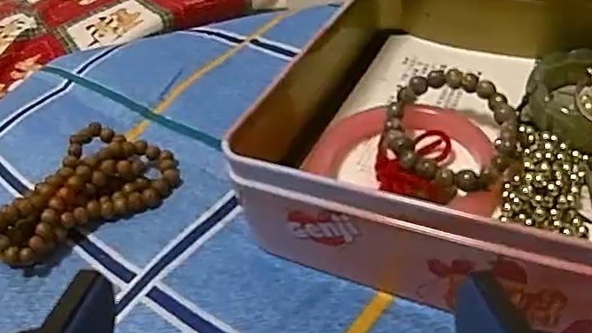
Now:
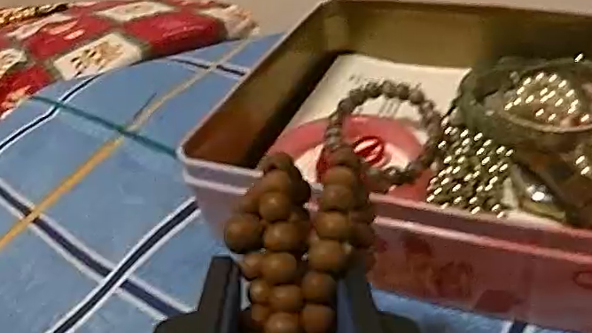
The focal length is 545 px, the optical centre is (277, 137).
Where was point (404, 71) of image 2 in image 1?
[464, 57]
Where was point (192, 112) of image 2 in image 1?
[230, 96]
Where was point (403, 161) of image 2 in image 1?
[473, 162]
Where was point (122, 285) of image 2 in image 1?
[149, 294]
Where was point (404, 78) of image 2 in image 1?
[466, 66]
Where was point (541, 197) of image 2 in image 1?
out of view
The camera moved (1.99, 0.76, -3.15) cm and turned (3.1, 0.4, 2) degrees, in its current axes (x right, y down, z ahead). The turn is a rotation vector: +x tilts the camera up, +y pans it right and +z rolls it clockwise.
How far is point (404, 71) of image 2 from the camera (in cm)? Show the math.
In image 1: (464, 57)
Lens distortion: too large to triangulate
Depth ≈ 30.5 cm
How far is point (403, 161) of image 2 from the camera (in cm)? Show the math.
In image 1: (473, 162)
Lens distortion: too large to triangulate
Depth ≈ 23.7 cm
